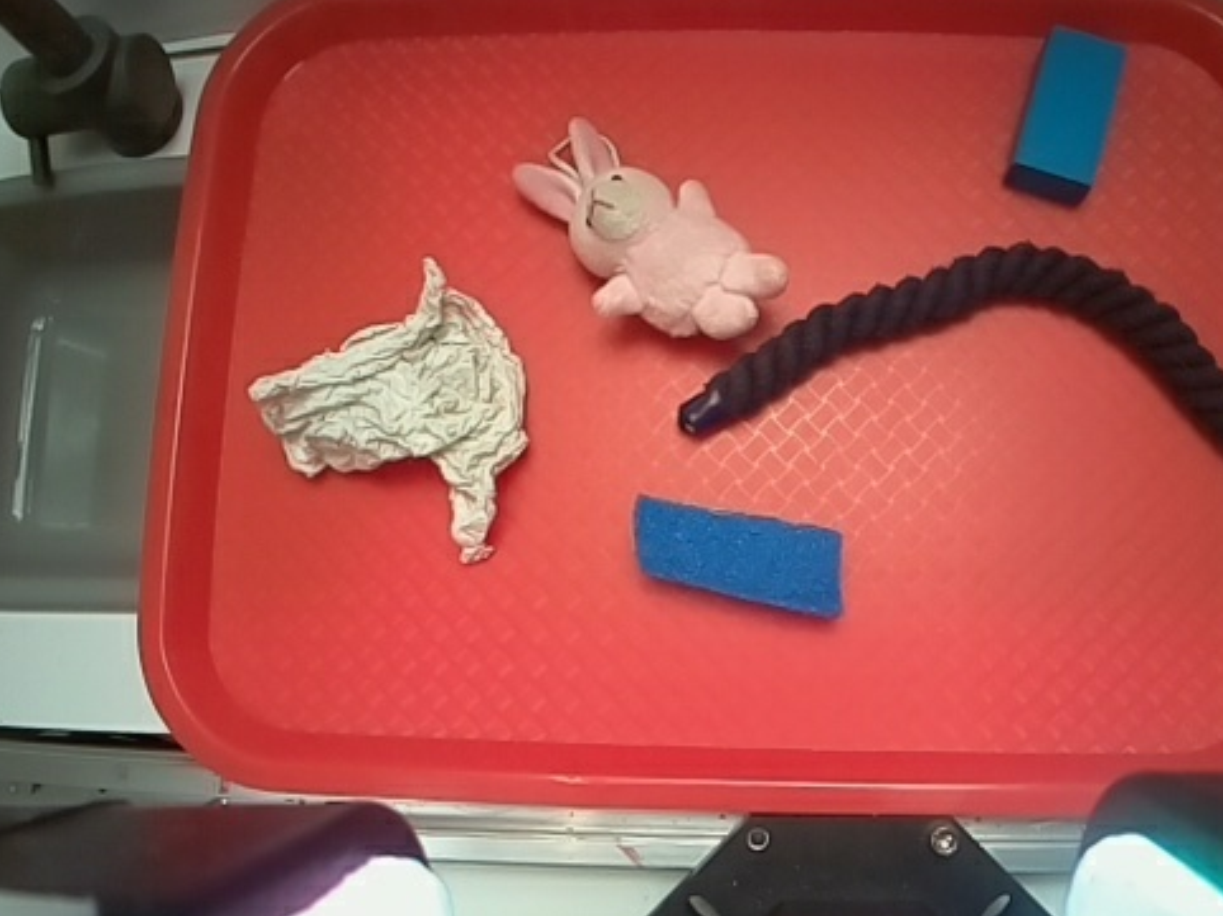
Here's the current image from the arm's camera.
(1) How long is the rough blue sponge seen at (739,556) please in inches? Answer in JSON.
Solution: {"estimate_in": 3}
(2) How far away does the red plastic tray seen at (724,721) sit from the point where this was shot in inches? Answer in JSON.
Solution: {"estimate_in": 11}
(3) Measure the width of the rough blue sponge seen at (739,556) from the image. In inches, please. Answer in JSON.
Solution: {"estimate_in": 1}
(4) the smooth solid-blue rectangular block seen at (1066,112) broader than 0.63 in
Answer in JSON.
Solution: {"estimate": true}
